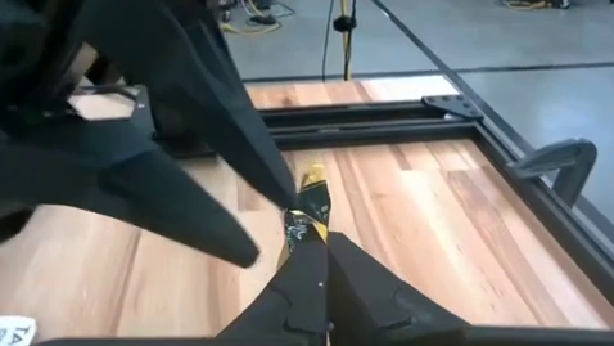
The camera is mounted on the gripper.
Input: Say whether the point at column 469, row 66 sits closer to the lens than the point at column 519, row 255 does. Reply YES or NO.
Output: NO
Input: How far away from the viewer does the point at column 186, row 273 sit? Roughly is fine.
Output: The point at column 186, row 273 appears at a camera distance of 35 cm.
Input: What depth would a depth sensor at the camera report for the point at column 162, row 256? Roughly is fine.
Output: The point at column 162, row 256 sits 36 cm from the camera.
